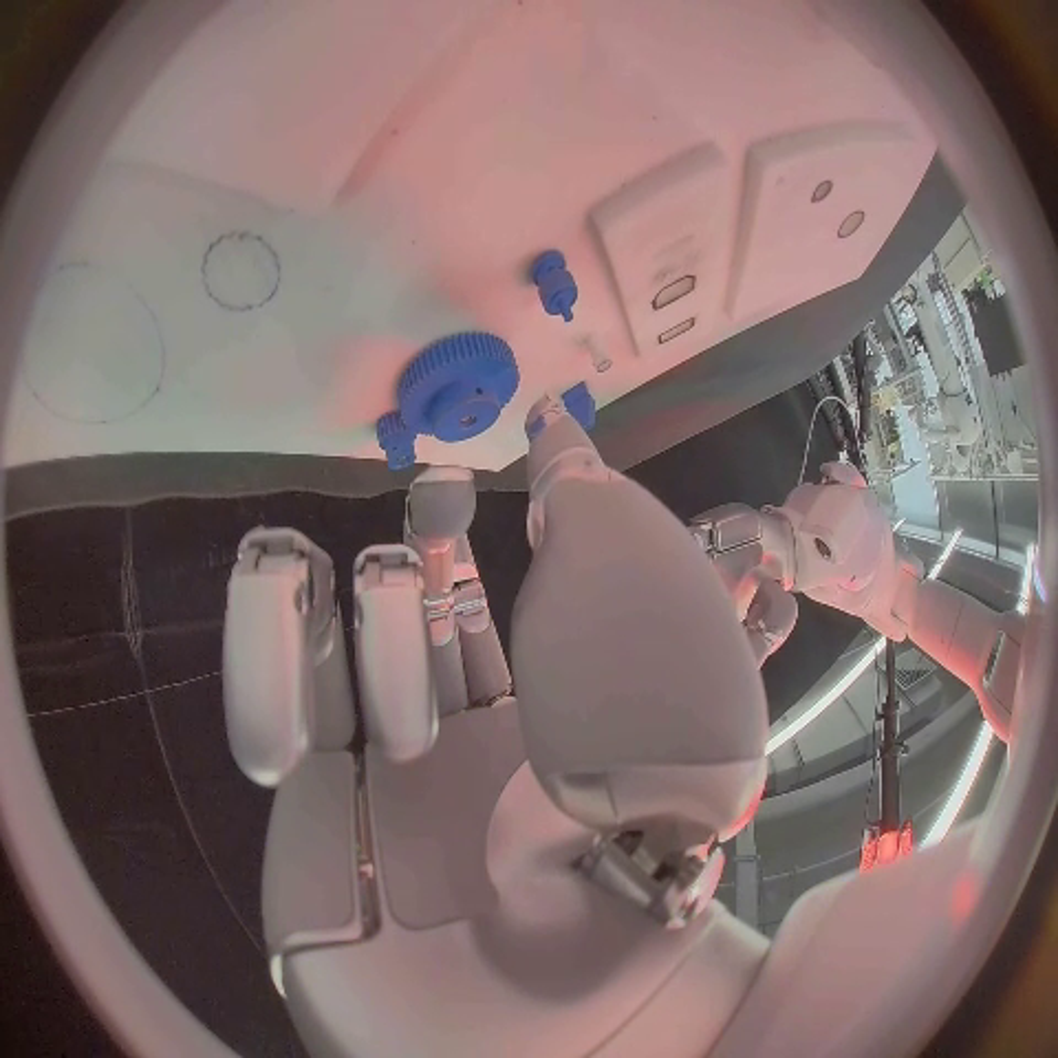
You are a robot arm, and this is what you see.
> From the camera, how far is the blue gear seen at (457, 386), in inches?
4.9 inches.
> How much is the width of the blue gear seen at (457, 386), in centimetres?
I'd estimate 5.7 centimetres.
